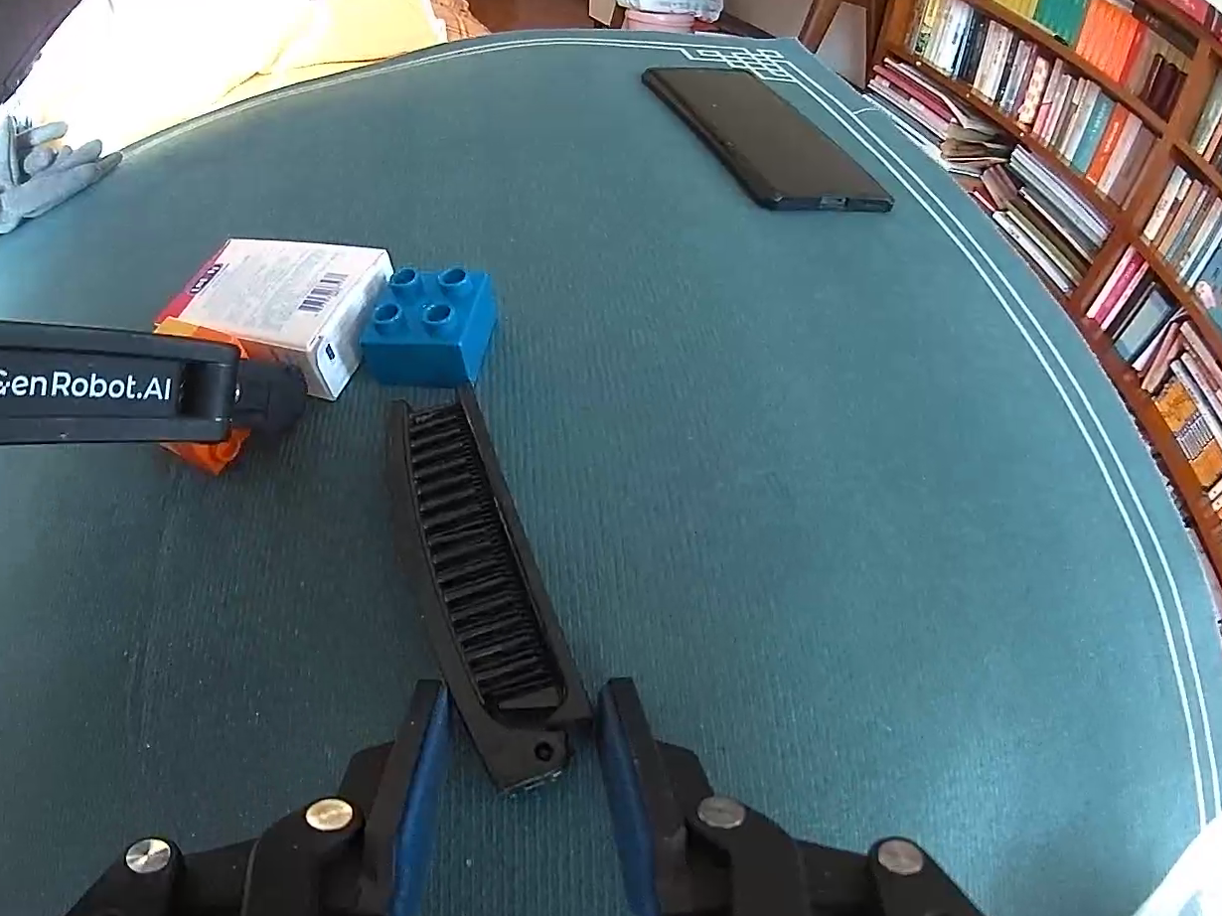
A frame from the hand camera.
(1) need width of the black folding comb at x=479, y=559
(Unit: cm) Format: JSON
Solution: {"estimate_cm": 2.8}
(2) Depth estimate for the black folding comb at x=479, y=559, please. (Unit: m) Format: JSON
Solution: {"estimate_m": 0.142}
